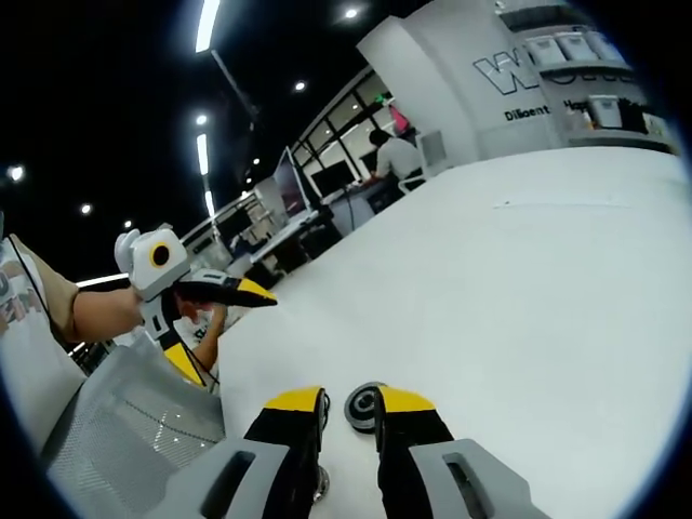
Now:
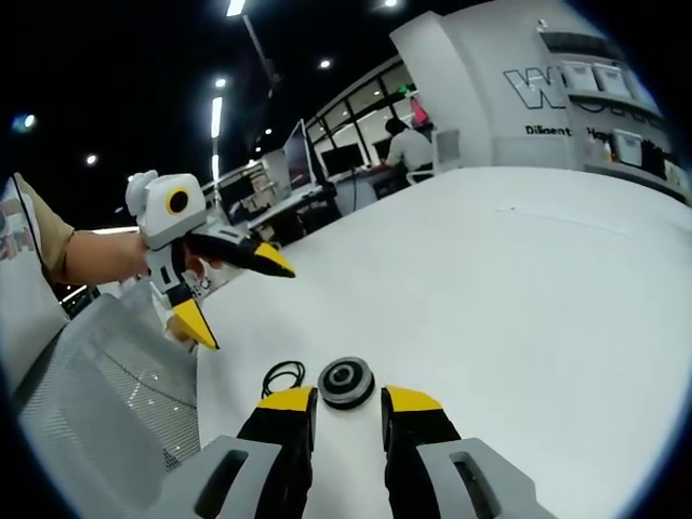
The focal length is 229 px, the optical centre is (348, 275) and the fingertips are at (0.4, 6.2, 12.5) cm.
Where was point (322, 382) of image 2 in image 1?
[348, 408]
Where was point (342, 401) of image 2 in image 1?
[367, 427]
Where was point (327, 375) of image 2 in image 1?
[352, 402]
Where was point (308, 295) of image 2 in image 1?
[316, 320]
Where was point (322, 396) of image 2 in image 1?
[349, 423]
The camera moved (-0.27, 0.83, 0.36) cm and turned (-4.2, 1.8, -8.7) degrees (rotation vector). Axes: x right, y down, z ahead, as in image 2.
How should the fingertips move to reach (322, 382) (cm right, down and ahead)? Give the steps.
Match in image 1: (348, 408)
Lens distortion: too large to triangulate
Depth by eye ~ 16.1 cm
Right of the camera ~ -2.0 cm
Down from the camera ~ 8.2 cm
From the fingertips = (right, down, depth) - fingertips = (-2.0, 8.2, 16.1) - (0.4, 6.2, 12.5) = (-2.4, 2.0, 3.6) cm
Is that point where the fingertips would close? no
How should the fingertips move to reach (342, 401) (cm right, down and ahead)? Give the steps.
Match in image 1: (367, 427)
Lens distortion: too large to triangulate
Depth by eye ~ 14.5 cm
Right of the camera ~ -0.5 cm
Down from the camera ~ 9.0 cm
From the fingertips = (right, down, depth) - fingertips = (-0.5, 9.0, 14.5) - (0.4, 6.2, 12.5) = (-0.9, 2.8, 2.0) cm
Is that point where the fingertips would close? no
